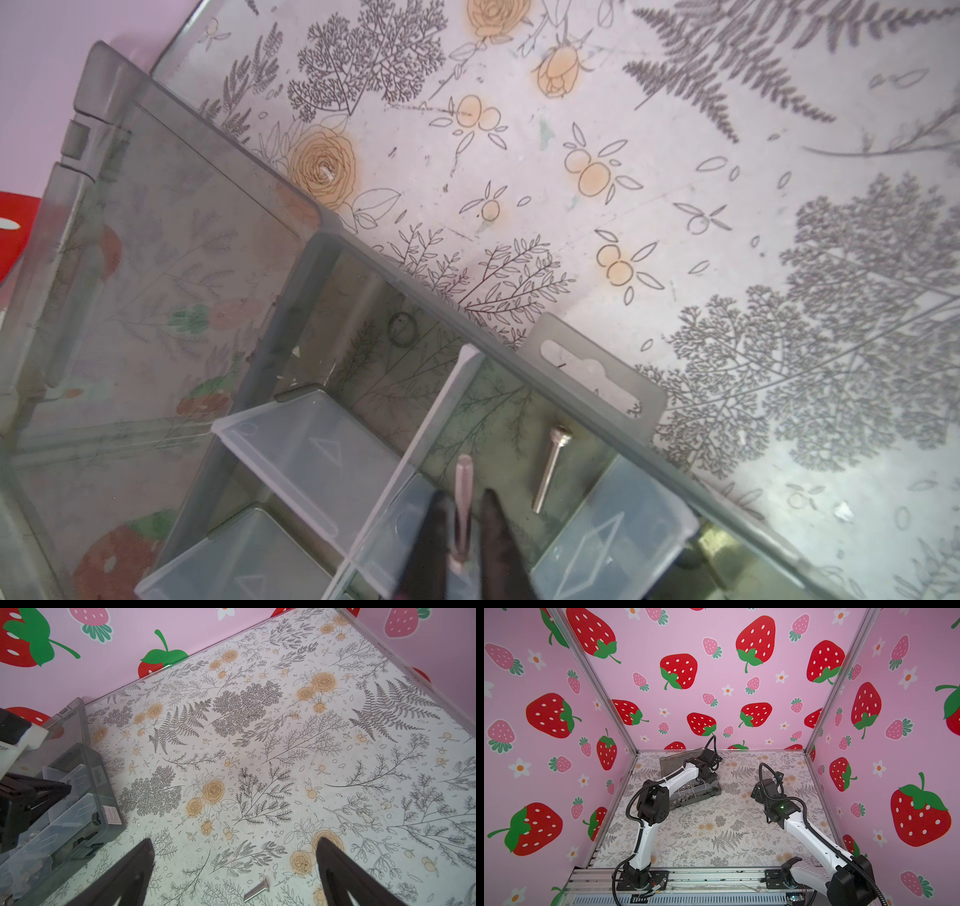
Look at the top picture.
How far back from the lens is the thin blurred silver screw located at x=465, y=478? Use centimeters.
9.8 centimeters from the camera.

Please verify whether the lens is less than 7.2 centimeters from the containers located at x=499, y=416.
No

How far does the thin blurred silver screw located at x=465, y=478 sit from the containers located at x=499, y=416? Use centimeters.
It comes to 5.0 centimeters.

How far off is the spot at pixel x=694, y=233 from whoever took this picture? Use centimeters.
I'd estimate 12.4 centimeters.

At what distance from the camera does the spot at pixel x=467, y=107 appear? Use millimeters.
About 144 millimeters.

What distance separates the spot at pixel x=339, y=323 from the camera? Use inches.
About 6.4 inches.

